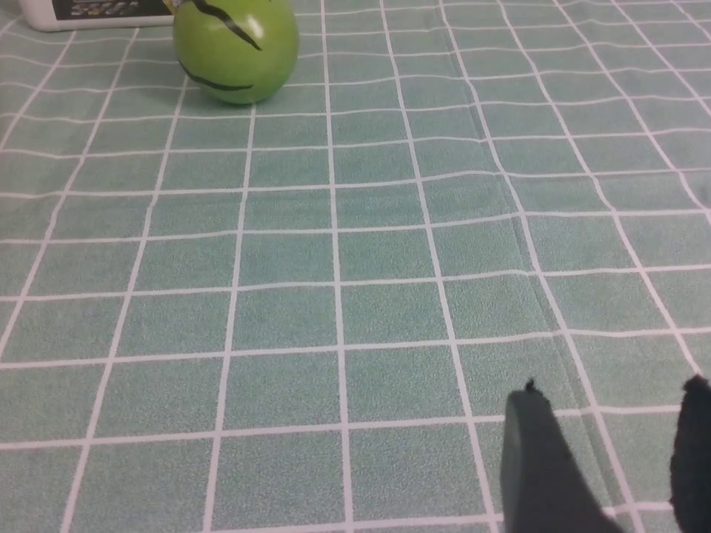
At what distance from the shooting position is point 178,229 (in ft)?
1.132

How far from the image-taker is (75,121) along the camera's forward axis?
427mm

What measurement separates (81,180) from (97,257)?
71mm

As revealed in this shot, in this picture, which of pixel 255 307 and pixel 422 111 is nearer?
pixel 255 307

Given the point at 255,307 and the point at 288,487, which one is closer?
the point at 288,487

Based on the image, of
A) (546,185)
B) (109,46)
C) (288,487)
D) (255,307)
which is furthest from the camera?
(109,46)

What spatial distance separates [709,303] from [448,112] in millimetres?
198

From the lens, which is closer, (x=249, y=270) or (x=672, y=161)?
(x=249, y=270)

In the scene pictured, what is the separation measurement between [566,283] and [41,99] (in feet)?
1.163

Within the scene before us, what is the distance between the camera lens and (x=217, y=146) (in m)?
0.403

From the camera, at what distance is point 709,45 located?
1.630ft

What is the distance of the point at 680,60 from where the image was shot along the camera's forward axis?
0.481m

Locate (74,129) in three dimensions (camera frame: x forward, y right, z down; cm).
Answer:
(41.9, -17.4, -8.5)

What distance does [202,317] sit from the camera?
298mm

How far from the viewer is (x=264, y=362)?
0.912 feet

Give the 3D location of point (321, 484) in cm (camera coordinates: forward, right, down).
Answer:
(23.6, -1.2, 7.7)

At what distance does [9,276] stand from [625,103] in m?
0.373

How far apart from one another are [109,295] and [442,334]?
0.153 meters

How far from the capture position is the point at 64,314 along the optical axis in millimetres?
300

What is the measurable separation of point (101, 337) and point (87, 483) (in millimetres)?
71

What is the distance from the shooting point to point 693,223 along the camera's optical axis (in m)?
0.343

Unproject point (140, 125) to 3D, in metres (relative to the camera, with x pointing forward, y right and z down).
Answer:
(0.421, -0.134, -0.088)

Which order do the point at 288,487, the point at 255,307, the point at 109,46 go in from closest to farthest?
the point at 288,487 → the point at 255,307 → the point at 109,46
